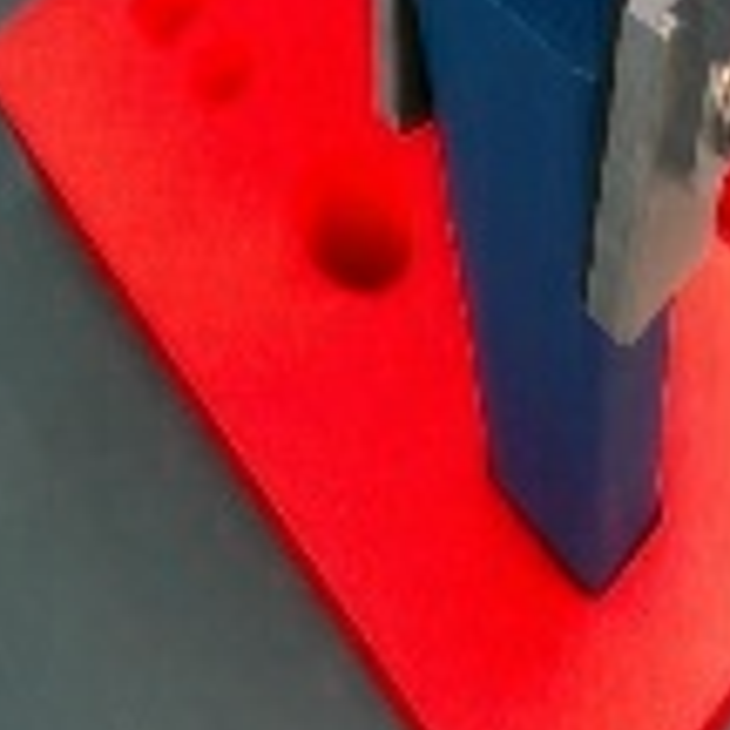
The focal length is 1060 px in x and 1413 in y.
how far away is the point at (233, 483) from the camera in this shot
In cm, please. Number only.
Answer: 29.6
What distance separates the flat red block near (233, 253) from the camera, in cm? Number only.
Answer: 26.3
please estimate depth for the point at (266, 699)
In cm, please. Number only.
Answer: 27.2
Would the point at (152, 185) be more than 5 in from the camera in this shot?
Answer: yes
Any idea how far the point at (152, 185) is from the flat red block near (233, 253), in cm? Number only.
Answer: 2.8
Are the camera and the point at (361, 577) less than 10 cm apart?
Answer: no
